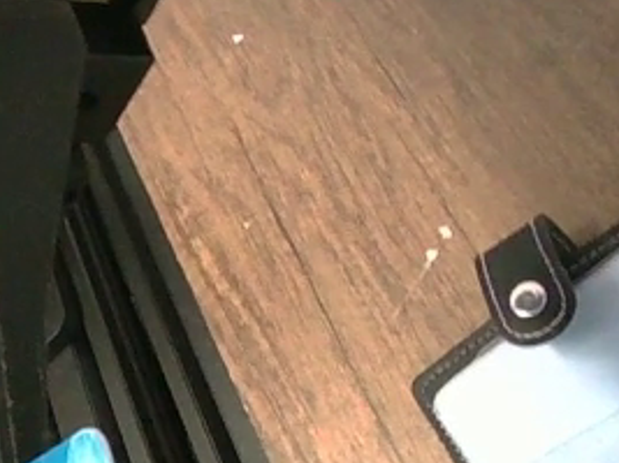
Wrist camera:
pixel (536, 297) depth (from camera) (m): 0.25
lens-to-pixel (105, 109) distance (m): 0.18
depth to pixel (367, 436) (m): 0.29
pixel (154, 144) to pixel (367, 436) dist (m): 0.17
true distance pixel (274, 232) to pixel (395, 394) (m): 0.08
estimated depth of pixel (274, 232) (m): 0.34
